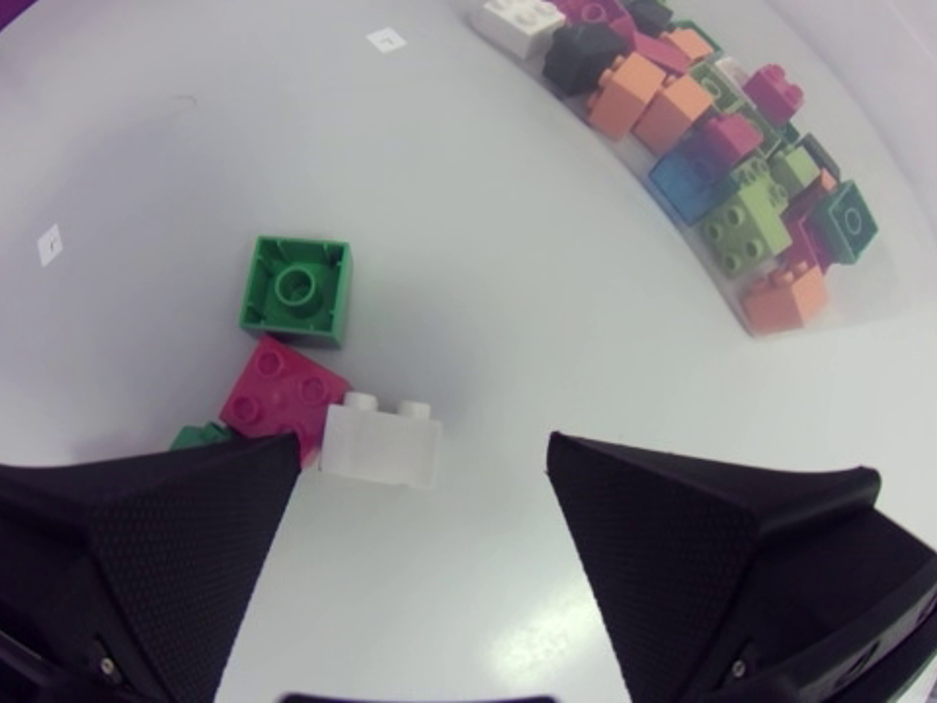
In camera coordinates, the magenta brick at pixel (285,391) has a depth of 0.130 metres.
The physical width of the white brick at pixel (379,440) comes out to 0.020 metres.
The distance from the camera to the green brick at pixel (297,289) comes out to 0.146 metres.
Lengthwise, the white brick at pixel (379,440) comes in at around 0.031 metres.
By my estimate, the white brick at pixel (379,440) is 0.117 metres from the camera.
